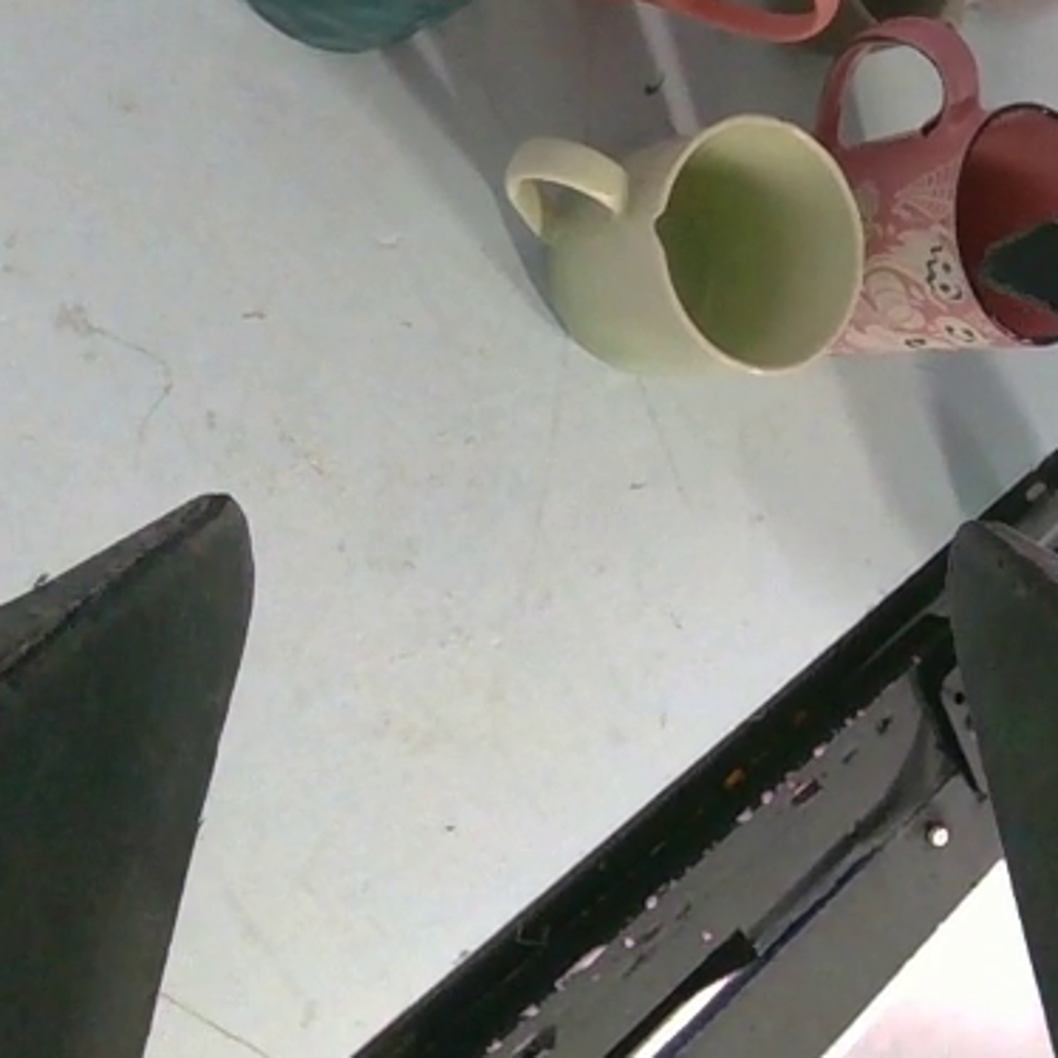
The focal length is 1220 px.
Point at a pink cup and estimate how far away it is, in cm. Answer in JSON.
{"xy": [954, 185], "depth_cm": 41.3}
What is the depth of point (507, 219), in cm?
45.7
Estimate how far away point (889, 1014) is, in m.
0.555
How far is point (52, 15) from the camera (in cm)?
37.4
